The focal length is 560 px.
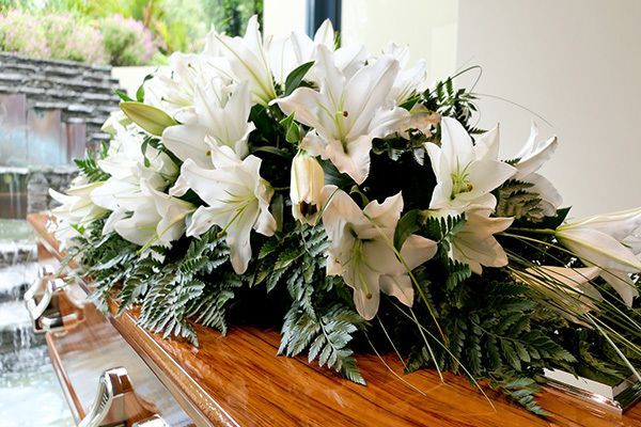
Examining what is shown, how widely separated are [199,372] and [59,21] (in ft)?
8.02

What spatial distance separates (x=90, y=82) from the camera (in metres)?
2.63

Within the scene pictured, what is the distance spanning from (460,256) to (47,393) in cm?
214

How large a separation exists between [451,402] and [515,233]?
0.86 feet

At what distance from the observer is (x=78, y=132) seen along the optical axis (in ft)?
8.54

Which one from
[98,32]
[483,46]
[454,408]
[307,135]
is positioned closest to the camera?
[454,408]

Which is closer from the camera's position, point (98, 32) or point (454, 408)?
point (454, 408)

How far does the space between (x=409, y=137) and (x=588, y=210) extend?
1513 millimetres

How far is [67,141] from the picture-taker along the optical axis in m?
2.56

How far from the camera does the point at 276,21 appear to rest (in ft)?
10.8

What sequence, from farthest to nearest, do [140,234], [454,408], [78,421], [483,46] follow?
[483,46] → [78,421] → [140,234] → [454,408]

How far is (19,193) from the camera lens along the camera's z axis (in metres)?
2.44

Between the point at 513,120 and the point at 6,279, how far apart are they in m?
2.19

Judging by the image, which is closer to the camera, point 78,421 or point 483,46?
point 78,421

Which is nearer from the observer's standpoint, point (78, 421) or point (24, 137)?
point (78, 421)

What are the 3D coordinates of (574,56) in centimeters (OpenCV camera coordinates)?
(87, -54, 192)

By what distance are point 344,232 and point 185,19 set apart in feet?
8.86

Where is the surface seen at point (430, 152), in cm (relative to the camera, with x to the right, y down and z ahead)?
(11, -6, 58)

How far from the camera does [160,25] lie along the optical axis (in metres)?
2.87

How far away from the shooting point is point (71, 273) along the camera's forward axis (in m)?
1.00

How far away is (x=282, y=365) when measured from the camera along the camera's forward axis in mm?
593

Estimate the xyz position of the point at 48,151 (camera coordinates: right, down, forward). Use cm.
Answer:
(-122, -28, 251)

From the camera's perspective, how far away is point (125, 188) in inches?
33.2
